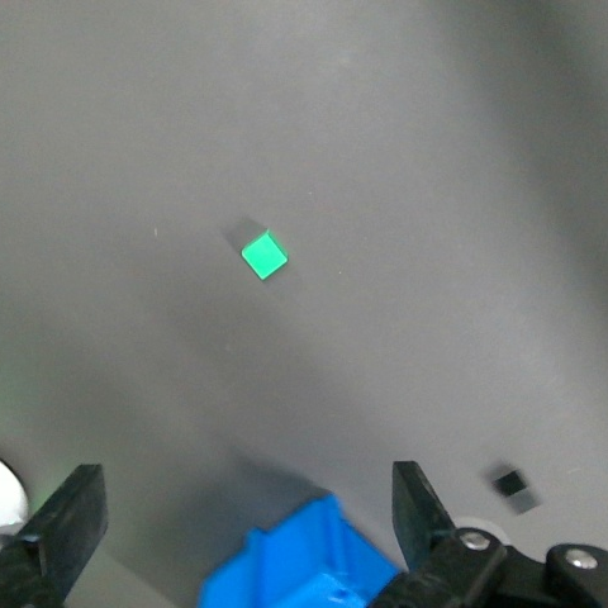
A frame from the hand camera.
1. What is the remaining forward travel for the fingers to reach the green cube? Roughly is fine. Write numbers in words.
three hundred sixty-eight millimetres
